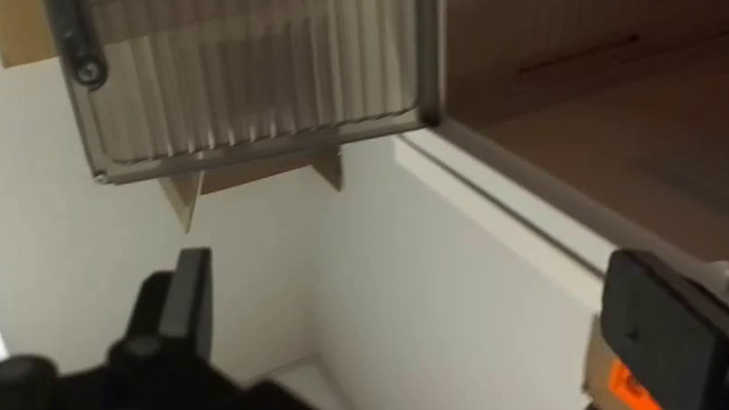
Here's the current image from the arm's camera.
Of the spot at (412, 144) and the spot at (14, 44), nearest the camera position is the spot at (412, 144).
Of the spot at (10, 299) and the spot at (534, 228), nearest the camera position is the spot at (534, 228).
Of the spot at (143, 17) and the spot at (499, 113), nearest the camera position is the spot at (143, 17).
